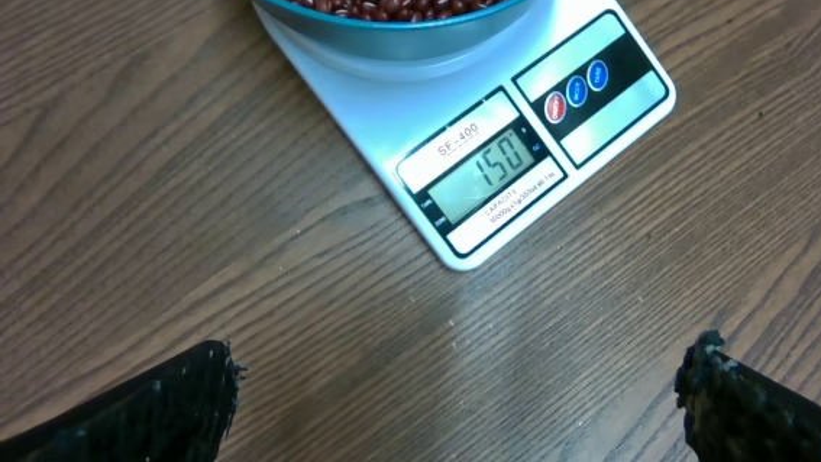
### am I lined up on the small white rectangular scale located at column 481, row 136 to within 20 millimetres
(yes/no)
Yes

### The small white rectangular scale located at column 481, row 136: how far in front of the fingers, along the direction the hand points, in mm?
147

